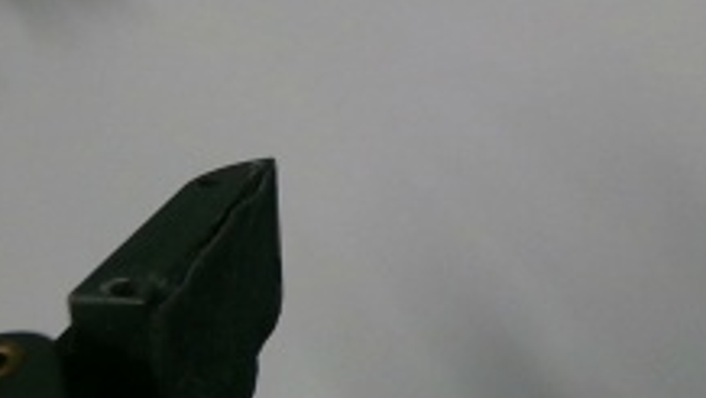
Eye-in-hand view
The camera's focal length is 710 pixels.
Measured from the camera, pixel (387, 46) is 241 millimetres away.
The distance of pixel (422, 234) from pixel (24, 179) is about 145 millimetres.
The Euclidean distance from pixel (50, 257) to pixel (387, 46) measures 125 millimetres.
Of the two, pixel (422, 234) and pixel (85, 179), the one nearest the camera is pixel (422, 234).
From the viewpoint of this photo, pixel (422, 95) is 223 millimetres away.
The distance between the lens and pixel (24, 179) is 257 millimetres.
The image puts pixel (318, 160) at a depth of 221 millimetres.
